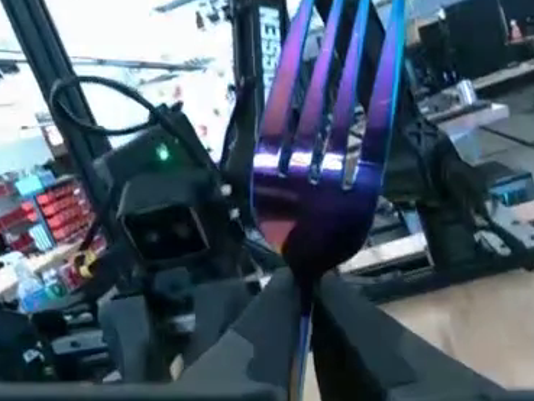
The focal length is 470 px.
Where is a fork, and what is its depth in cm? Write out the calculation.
Pixel: (314, 206)
Opposite edges: (261, 123), (388, 146)
Size in pixels = √((388 - 261)² + (146 - 123)²) = 129 px
Real size ≈ 2.6 cm
Depth = focal length · real size / size in pixels = 470 · 2.6 / 129 = 9.5 cm
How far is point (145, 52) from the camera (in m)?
4.519
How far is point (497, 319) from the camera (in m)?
0.426
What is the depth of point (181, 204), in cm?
26.5
